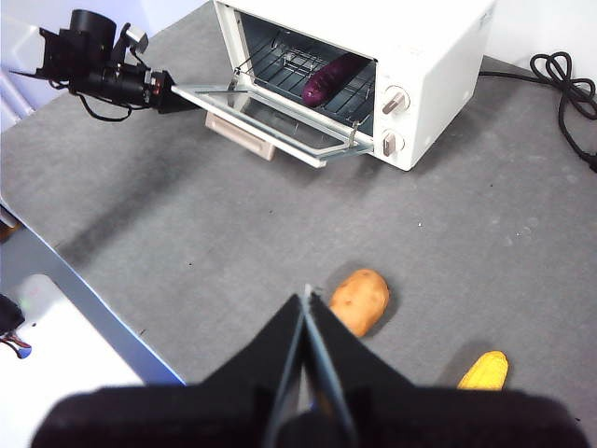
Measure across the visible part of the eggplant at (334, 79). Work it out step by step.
Real span ≈ 4.6 cm
Endpoints: (322, 66), (342, 88)
Span in the image = √((342 − 322)² + (88 − 66)²) = 30 px
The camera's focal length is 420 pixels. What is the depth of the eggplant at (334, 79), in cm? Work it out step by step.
Distance from the camera = focal length × real span ÷ span in the image = 420 × 4.6 ÷ 30 = 64.4 cm
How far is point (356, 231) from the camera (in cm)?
61.7
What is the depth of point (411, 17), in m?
0.551
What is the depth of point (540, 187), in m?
0.631
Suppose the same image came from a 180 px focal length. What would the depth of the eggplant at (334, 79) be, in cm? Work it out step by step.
Distance from the camera = focal length × real span ÷ span in the image = 180 × 4.6 ÷ 30 = 27.6 cm
